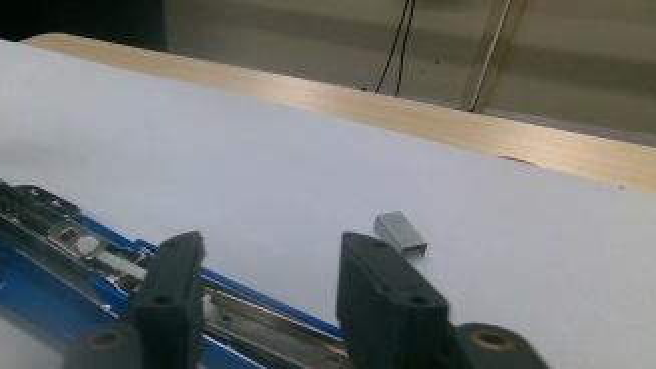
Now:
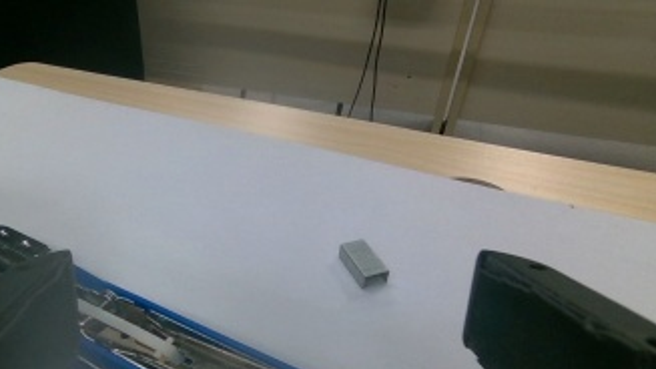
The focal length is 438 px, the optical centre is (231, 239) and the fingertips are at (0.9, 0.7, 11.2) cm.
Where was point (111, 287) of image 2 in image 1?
[144, 244]
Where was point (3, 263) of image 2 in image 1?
[35, 219]
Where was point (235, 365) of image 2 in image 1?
[275, 324]
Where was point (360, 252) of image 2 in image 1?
[397, 224]
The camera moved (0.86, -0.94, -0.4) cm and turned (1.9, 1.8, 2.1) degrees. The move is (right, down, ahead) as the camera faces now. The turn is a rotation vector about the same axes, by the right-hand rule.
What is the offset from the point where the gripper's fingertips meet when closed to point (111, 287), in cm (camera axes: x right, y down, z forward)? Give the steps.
In image 1: (144, 244)
Lens distortion: small
Without the rotation = (144, 244) rotated by (-1.9, -1.8, -2.1) degrees = (130, 262)
Shift in y = 262 − 287 = -25 px
Pixels from centre = 262 − 239 = 23 px
Depth = (focal length × move down − pixels from centre × move ahead) ÷ shift = (438 × (-0.94) − 23 × (-0.4)) ÷ (-25) = (-411.72 − (-9.2)) ÷ (-25) = -402.52 ÷ (-25) = 16.1 cm
Right of the camera = (x − centre x) × depth ÷ focal length = (111 − 231) × 16.1 ÷ 438 = -4.4 cm
Down from the camera = (y − centre y) × depth ÷ focal length = (287 − 239) × 16.1 ÷ 438 = 1.8 cm
From the fingertips = (right, down, depth) − fingertips = (-4.4, 1.8, 16.1) − (0.9, 0.7, 11.2) = (-5.3, 1.1, 4.9) cm
Would closing now pinch that exact spot? no
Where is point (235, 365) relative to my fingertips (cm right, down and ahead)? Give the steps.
In image 1: (275, 324)
Lens distortion: small
Without the rotation = (275, 324) rotated by (-1.9, -1.8, -2.1) degrees = (265, 337)
Shift in x = 265 − 235 = 30 px
Pixels from centre = 265 − 231 = 34 px
Depth = (focal length × move right − pixels from centre × move ahead) ÷ shift = (438 × 0.86 − 34 × (-0.4)) ÷ 30 = (376.68 − (-13.6)) ÷ 30 = 390.28 ÷ 30 = 13.0 cm
Right of the camera = (x − centre x) × depth ÷ focal length = (235 − 231) × 13.0 ÷ 438 = 0.1 cm
Down from the camera = (y − centre y) × depth ÷ focal length = (365 − 239) × 13.0 ÷ 438 = 3.7 cm
From the fingertips = (right, down, depth) − fingertips = (0.1, 3.7, 13.0) − (0.9, 0.7, 11.2) = (-0.8, 3.0, 1.8) cm
Would closing now pinch that exact spot? no
